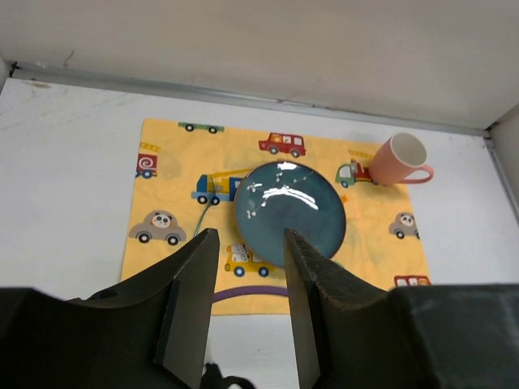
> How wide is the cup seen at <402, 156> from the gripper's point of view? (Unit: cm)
10.0 cm
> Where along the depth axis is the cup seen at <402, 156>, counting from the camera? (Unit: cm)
65.3 cm
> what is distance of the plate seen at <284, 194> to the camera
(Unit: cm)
61.2 cm
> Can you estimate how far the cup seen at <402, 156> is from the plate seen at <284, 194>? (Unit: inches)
10.4 in
